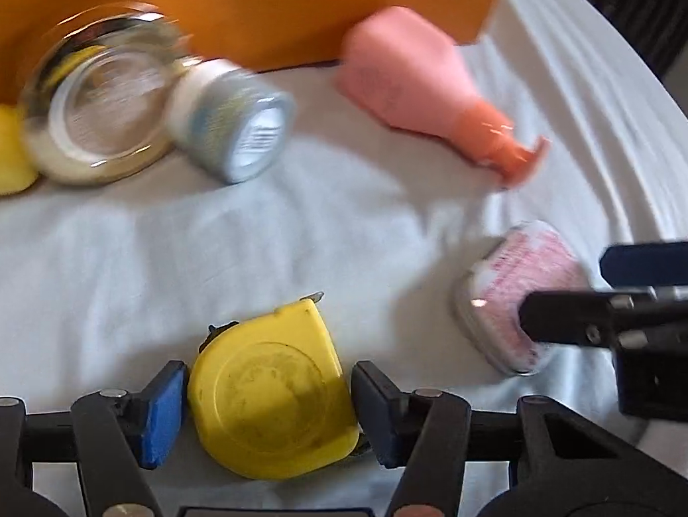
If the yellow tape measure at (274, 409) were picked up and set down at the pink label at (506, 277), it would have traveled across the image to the right.
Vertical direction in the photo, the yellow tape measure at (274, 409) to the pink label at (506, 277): up.
